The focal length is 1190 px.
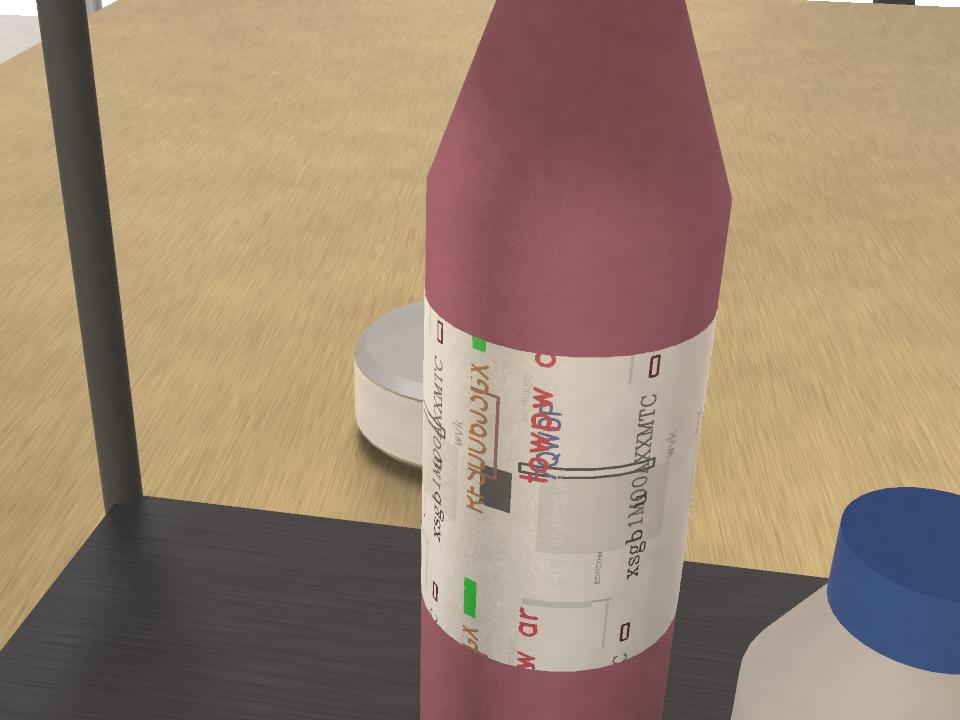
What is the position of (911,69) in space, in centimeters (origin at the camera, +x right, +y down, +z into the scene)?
(36.7, -24.7, 100.9)

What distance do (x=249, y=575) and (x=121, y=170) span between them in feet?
1.41

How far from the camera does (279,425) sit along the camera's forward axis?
17.69 inches

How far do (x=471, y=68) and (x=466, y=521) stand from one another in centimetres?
9.0

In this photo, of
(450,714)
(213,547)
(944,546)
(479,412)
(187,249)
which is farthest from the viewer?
(187,249)

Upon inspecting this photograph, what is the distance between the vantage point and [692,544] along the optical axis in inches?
15.35

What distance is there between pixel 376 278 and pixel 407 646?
0.936 feet

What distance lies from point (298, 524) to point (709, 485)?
14.9cm

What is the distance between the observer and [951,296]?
57.9cm

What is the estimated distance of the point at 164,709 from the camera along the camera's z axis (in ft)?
0.96

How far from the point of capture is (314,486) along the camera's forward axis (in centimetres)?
41.3

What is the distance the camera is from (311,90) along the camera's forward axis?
884 millimetres

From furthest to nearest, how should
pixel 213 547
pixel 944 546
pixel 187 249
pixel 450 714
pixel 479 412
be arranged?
pixel 187 249, pixel 213 547, pixel 450 714, pixel 479 412, pixel 944 546

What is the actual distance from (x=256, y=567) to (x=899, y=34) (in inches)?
39.09

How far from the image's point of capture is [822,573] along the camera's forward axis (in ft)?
1.24

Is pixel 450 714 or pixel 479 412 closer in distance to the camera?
pixel 479 412

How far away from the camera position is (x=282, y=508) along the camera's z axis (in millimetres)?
401

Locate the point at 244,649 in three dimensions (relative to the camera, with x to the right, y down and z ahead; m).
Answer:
(-0.062, 0.077, 0.314)

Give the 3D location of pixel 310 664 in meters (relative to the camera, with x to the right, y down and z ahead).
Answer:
(-0.044, 0.079, 0.310)

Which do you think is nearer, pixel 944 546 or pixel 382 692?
pixel 944 546

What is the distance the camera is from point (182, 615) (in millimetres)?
326

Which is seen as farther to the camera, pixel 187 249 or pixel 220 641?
pixel 187 249

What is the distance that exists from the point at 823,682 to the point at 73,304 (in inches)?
17.09
